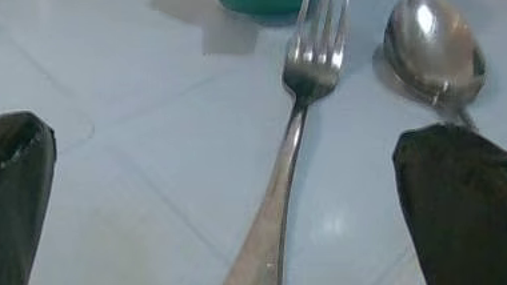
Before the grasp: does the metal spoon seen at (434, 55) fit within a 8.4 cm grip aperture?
yes
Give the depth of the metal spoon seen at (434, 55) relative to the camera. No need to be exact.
23 cm
